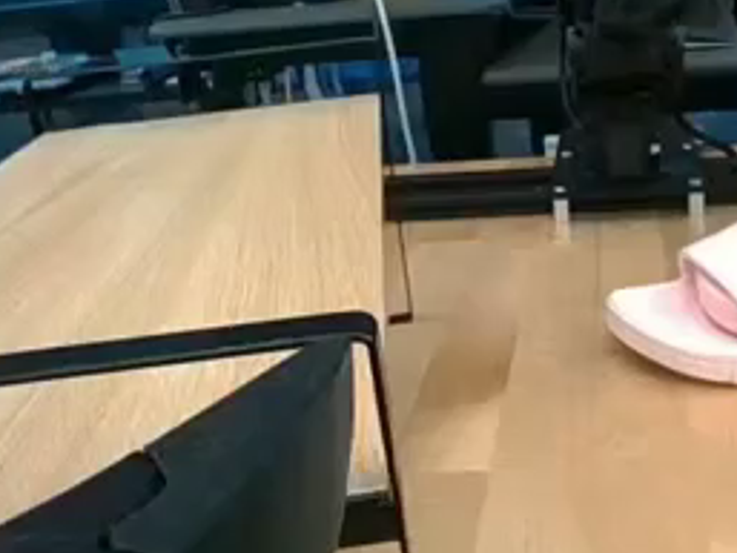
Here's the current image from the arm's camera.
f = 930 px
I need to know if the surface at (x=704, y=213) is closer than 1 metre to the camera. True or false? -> true
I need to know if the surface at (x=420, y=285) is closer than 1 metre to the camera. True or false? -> true
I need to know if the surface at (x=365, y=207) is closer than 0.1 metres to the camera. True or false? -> false
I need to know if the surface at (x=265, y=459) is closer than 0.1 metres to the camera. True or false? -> true
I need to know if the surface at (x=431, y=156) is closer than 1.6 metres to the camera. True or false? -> true
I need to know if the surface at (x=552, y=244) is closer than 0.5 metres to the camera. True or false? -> false
